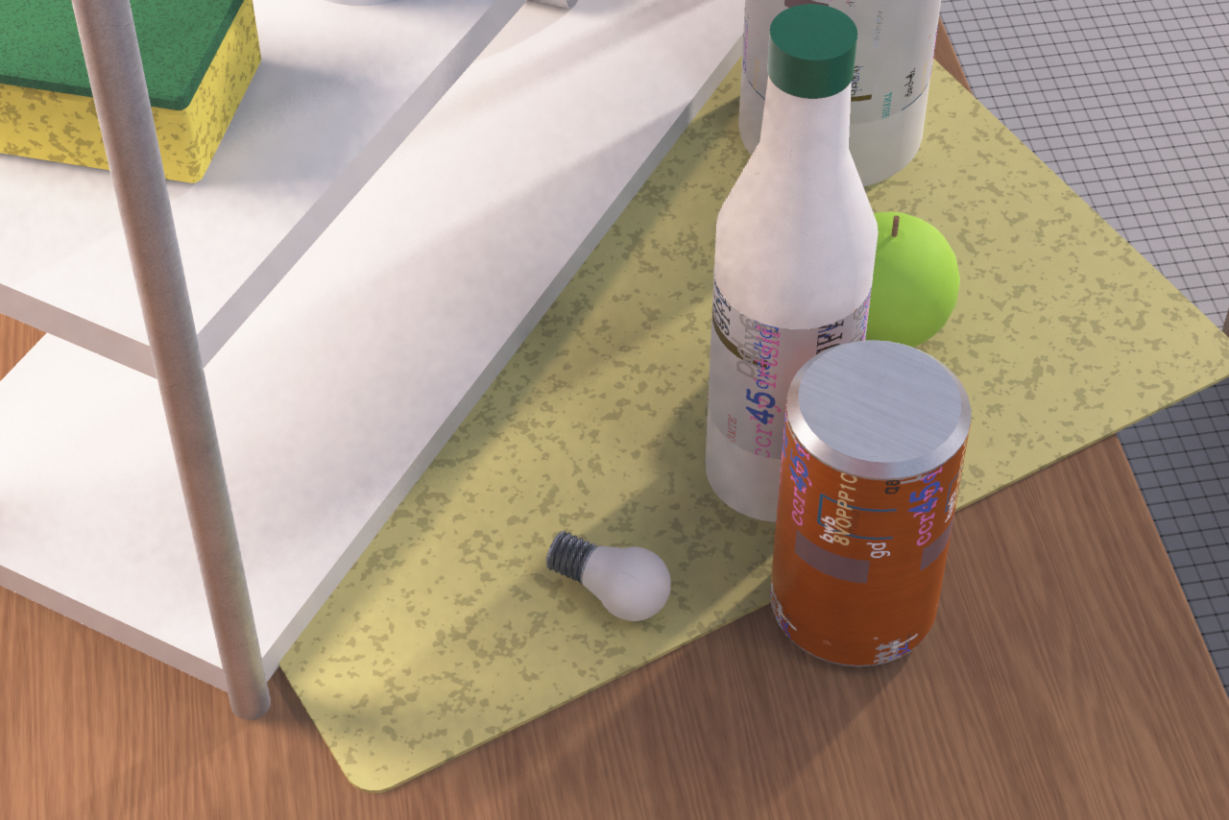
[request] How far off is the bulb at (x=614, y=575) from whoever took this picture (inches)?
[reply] about 34.6 inches
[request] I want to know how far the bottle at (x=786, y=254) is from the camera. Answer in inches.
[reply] about 32.3 inches
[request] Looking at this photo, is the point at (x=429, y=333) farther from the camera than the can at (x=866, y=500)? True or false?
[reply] true
